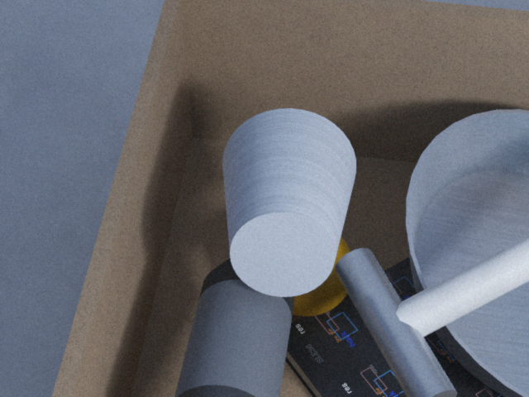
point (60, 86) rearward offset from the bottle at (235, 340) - 0.313 m
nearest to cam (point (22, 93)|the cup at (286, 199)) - the cup at (286, 199)
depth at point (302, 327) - 0.815 m
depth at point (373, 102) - 0.885 m
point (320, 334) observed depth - 0.812 m
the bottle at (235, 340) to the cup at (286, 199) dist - 0.089 m
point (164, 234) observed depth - 0.861 m
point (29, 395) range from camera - 0.802 m
